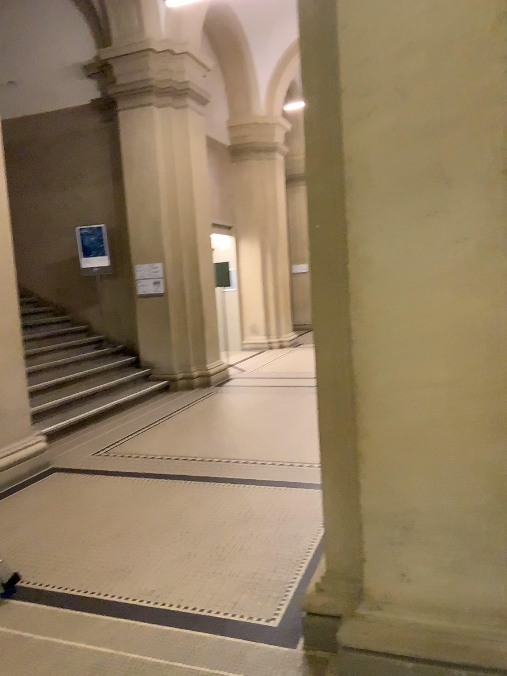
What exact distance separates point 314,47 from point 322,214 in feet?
2.01

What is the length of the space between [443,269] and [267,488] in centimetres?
259

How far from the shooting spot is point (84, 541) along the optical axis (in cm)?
336

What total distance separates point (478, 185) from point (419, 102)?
1.08ft

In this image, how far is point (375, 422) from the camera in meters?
2.00

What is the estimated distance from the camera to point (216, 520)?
3.55 m

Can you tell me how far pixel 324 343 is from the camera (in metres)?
2.20

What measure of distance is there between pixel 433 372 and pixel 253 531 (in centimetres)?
188

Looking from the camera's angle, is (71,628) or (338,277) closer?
(338,277)

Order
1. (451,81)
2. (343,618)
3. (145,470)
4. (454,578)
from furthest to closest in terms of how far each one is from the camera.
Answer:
(145,470)
(343,618)
(454,578)
(451,81)

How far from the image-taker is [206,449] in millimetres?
4953

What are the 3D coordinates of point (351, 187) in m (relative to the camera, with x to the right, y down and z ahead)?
(0.34, -0.52, 1.95)

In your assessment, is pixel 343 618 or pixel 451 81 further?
pixel 343 618

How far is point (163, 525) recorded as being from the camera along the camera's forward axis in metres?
3.51

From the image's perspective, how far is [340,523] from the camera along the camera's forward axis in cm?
228

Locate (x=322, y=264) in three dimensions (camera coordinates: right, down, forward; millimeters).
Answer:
(265, -282, 2201)

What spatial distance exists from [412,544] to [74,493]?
113 inches

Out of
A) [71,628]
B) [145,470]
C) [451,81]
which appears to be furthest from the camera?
[145,470]

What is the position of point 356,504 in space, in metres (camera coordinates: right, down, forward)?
(0.41, 0.68, 2.25)

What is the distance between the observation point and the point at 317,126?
2.18 m

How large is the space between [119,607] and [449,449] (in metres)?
1.71

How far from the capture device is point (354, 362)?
2.06m

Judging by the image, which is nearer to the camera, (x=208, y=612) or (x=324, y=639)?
(x=324, y=639)
